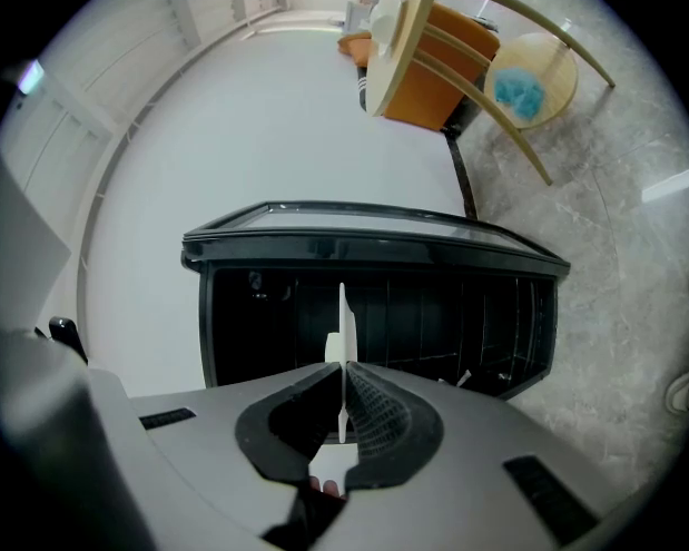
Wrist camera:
Operator: Along the viewing direction, how far away is the surface at x=324, y=311 (inches)? Use a full sentence.
Robot: Measured from the camera, the surface at x=324, y=311 is 23.6 inches away.
Operator: How far into the scene is the surface at x=436, y=208, counting from the camera (inches)? Use a full sentence.
Robot: Looking through the camera, the surface at x=436, y=208 is about 29.8 inches away.
Operator: Give me the direct distance from the surface at x=328, y=320 to the surface at x=444, y=155. [inches] Use a full sentence.
Robot: The straight-line distance between the surface at x=328, y=320 and the surface at x=444, y=155 is 45.3 inches.
Operator: Now determine: the surface at x=225, y=145 or the surface at x=444, y=155, which is farther from the camera? Use a full sentence.
Robot: When the surface at x=225, y=145 and the surface at x=444, y=155 are compared by camera distance, the farther is the surface at x=444, y=155.
Operator: From where this photo was taken, how far away is the surface at x=429, y=235 (inches)? Use a full sentence.
Robot: The camera sees the surface at x=429, y=235 at a depth of 9.8 inches.
Operator: What distance is there between the surface at x=429, y=235 and the surface at x=225, y=145 (inches)? Use a full sentence.
Robot: The surface at x=225, y=145 lies at a distance from the surface at x=429, y=235 of about 45.0 inches.
